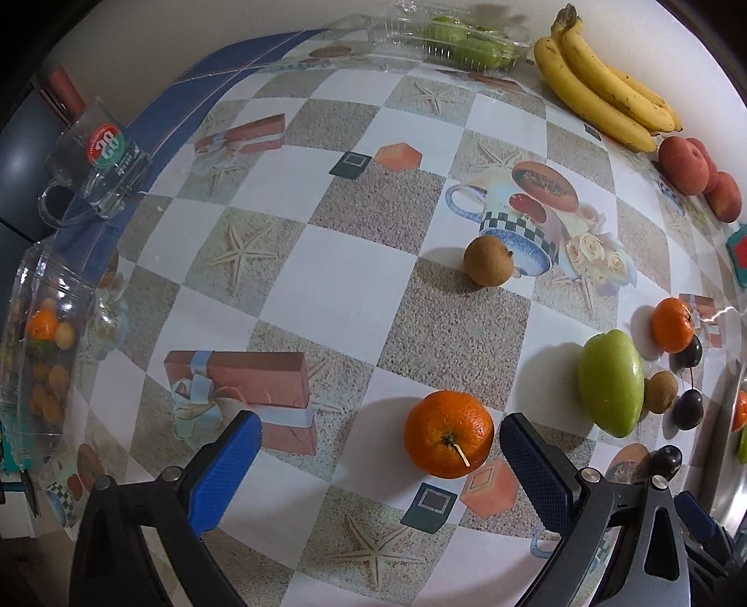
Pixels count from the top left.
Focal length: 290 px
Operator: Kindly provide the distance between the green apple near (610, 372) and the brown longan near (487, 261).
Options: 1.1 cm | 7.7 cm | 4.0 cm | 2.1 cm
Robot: 7.7 cm
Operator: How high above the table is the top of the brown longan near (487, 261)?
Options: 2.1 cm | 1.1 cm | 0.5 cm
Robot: 2.1 cm
